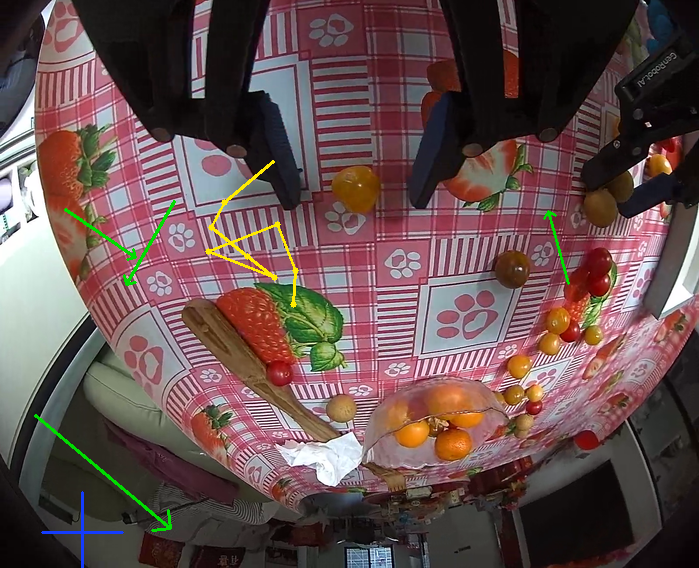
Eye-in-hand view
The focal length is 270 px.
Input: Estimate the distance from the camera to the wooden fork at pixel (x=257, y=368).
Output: roughly 179 millimeters
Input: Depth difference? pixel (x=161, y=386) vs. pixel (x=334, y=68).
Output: roughly 58 millimeters
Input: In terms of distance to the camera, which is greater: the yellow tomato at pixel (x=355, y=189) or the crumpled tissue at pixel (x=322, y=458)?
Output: the crumpled tissue
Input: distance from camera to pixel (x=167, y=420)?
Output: roughly 408 millimeters
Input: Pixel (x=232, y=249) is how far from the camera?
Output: roughly 140 millimeters
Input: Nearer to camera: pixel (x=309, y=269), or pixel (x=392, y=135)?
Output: pixel (x=392, y=135)
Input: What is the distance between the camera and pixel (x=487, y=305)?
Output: roughly 168 millimeters
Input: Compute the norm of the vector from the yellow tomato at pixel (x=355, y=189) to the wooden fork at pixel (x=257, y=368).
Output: roughly 146 millimeters
